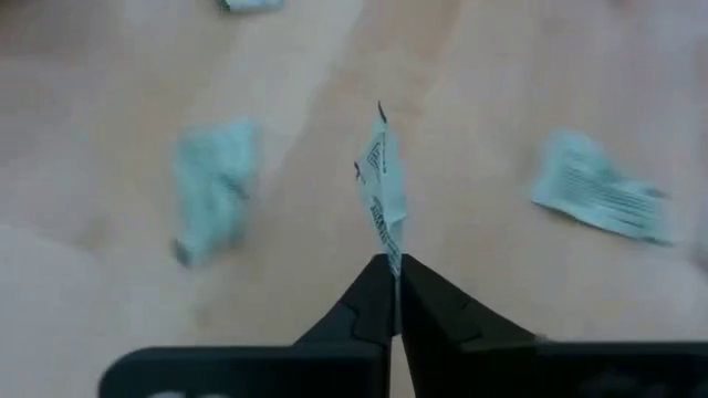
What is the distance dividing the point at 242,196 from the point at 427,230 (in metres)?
0.076

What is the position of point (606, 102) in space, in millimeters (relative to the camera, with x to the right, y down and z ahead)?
(130, -53, 184)

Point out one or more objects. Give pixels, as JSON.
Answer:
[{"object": "packet", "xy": [382, 199]}]

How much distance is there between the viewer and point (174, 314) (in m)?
0.125

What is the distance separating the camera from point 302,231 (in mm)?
141

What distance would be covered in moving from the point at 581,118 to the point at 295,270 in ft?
0.517

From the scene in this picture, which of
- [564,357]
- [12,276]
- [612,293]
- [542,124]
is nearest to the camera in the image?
[564,357]

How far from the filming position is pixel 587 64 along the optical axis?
0.193 meters

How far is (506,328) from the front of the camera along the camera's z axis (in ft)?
0.204

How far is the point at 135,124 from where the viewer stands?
149mm

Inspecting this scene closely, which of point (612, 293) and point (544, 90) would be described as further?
point (544, 90)

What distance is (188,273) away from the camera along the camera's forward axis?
0.428 ft

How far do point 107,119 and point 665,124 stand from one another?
266mm

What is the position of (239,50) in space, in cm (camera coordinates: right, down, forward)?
(-5.6, -7.3, 16.9)

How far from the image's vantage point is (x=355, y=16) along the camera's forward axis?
7.30 inches

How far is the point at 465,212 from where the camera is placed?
6.01 inches

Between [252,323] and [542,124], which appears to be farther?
[542,124]

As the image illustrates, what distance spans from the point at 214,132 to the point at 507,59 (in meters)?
0.151
